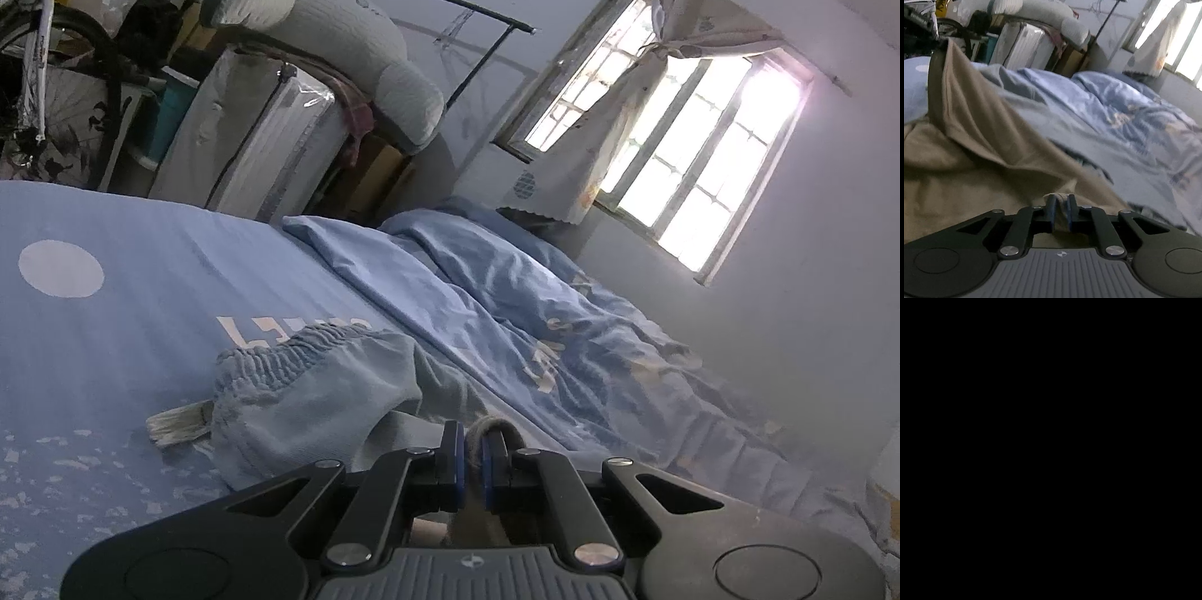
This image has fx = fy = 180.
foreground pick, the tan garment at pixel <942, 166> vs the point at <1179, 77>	The tan garment at pixel <942, 166>.
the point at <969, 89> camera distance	23.4 cm.
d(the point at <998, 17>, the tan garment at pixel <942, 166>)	170.5 cm.
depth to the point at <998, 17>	128.4 cm.
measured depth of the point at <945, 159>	19.7 cm.
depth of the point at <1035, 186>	20.4 cm.
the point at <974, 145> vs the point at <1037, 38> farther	The point at <1037, 38>.
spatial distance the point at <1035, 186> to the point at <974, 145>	10.1 cm.
